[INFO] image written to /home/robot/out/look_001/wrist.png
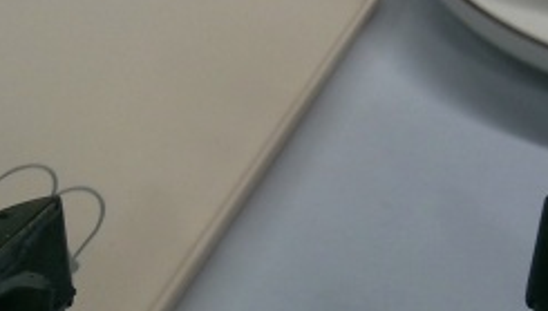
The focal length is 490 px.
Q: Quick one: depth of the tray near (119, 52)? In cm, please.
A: approx. 21.0 cm
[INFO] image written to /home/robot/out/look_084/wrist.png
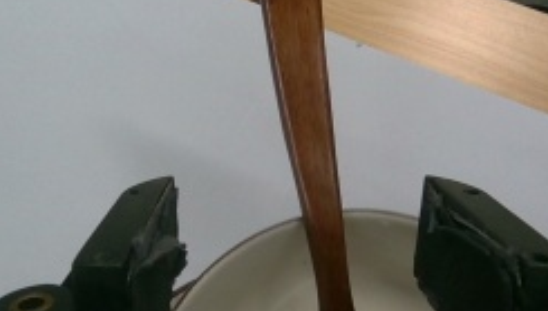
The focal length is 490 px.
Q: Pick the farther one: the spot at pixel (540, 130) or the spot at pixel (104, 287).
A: the spot at pixel (540, 130)
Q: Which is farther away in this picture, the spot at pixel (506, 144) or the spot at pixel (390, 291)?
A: the spot at pixel (506, 144)
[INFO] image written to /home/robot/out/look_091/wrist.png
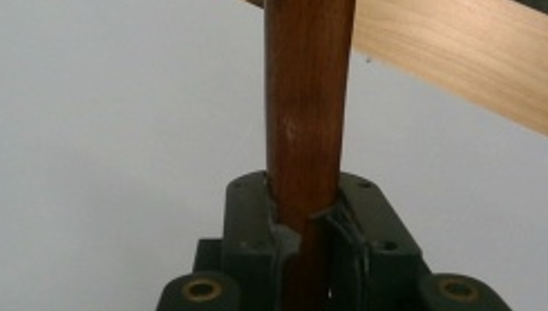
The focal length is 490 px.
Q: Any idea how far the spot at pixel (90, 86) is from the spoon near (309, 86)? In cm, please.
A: approx. 16.2 cm
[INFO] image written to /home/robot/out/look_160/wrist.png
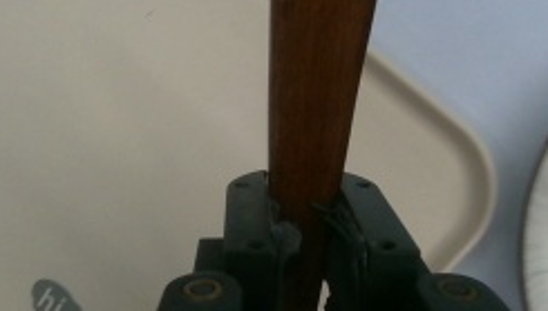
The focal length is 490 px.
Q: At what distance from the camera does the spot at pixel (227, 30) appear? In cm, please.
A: approx. 23.1 cm
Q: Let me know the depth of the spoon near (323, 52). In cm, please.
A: approx. 7.8 cm
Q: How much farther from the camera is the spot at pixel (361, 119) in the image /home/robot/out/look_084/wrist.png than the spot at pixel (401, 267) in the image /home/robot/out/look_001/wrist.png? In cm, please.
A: 8.8 cm
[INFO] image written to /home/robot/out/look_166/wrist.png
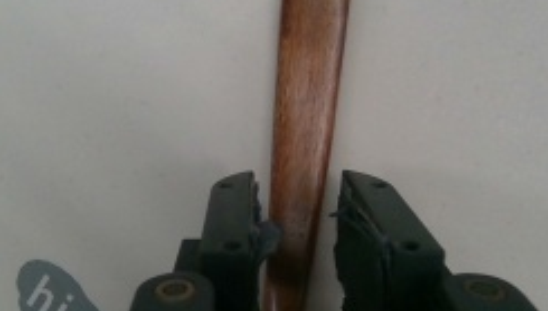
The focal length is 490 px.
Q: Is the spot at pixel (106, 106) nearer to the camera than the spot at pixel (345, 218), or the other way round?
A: the spot at pixel (345, 218)
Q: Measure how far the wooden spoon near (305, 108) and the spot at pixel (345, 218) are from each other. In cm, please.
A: approx. 3.8 cm
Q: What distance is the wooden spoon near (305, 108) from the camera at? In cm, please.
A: approx. 12.1 cm
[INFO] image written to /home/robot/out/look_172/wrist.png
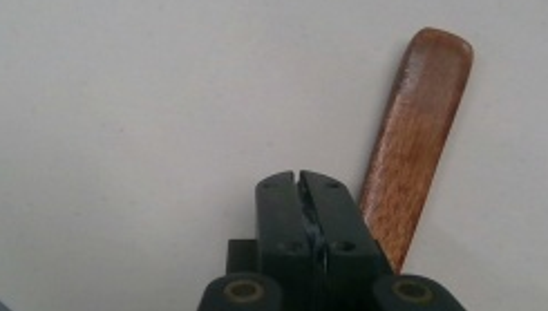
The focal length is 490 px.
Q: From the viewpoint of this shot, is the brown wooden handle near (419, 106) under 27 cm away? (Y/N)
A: Y
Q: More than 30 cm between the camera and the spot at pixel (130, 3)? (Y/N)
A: N
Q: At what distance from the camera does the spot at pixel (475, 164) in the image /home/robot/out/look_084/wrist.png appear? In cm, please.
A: approx. 22.8 cm
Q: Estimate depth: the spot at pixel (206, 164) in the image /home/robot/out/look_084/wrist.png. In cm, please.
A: approx. 22.2 cm
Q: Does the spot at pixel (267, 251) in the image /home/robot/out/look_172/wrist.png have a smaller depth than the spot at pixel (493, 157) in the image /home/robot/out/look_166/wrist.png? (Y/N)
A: Y
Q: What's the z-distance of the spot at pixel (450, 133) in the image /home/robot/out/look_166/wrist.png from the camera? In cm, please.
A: approx. 11.8 cm
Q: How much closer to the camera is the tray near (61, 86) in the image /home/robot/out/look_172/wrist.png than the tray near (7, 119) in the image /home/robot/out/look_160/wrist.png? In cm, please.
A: 10.6 cm
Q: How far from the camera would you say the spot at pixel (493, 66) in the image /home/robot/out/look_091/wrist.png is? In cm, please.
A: approx. 26.4 cm
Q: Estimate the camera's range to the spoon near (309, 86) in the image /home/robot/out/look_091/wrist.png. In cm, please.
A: approx. 8.2 cm
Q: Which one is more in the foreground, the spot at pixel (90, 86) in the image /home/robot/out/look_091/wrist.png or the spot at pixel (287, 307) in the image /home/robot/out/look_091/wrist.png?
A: the spot at pixel (287, 307) in the image /home/robot/out/look_091/wrist.png
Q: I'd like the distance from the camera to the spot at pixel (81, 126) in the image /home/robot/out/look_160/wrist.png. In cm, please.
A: approx. 23.3 cm
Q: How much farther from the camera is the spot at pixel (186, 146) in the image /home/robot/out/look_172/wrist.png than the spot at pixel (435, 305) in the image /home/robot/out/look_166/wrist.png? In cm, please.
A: 5.2 cm
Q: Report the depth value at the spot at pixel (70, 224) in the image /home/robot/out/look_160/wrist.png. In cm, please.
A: approx. 22.7 cm
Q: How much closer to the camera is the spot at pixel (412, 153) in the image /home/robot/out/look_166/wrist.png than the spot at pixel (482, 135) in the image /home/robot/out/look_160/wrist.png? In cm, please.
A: 9.6 cm
